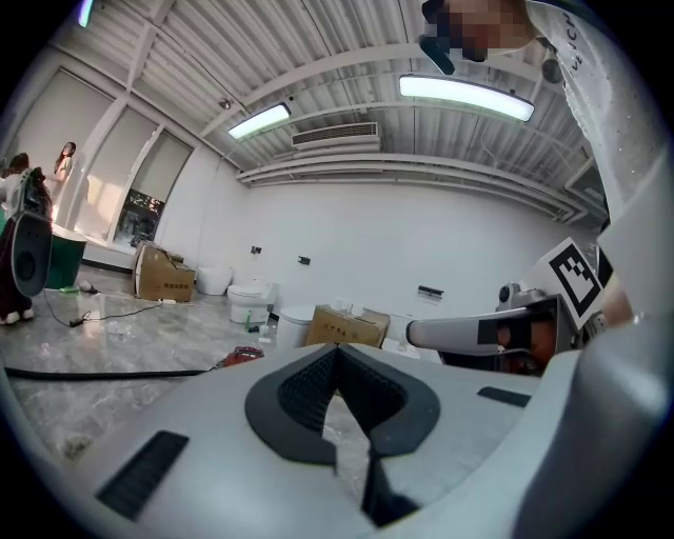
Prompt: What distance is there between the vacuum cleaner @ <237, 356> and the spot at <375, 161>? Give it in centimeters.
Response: approx. 251.8cm

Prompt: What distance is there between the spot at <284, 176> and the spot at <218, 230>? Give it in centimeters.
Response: approx. 188.6cm

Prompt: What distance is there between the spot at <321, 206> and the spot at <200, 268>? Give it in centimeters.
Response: approx. 254.1cm

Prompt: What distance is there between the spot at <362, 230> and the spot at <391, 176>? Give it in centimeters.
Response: approx. 97.3cm

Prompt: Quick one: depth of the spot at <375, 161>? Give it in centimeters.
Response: approx. 195.5cm

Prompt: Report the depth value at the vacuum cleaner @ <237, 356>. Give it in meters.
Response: approx. 0.598m

